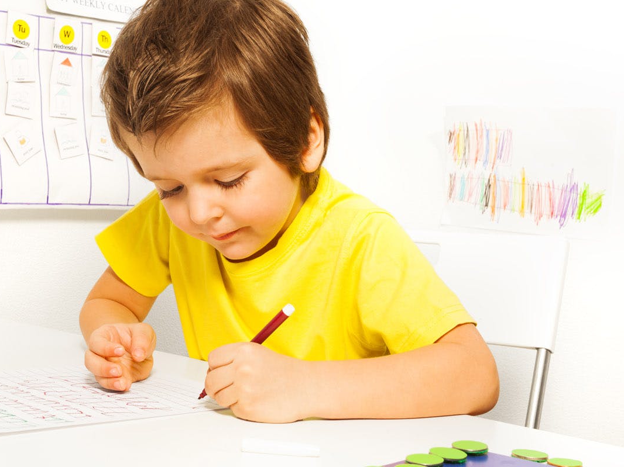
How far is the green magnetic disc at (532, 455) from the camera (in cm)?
52.1
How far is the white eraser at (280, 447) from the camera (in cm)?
53.4
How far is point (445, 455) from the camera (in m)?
0.505
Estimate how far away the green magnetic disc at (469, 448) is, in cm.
52.7
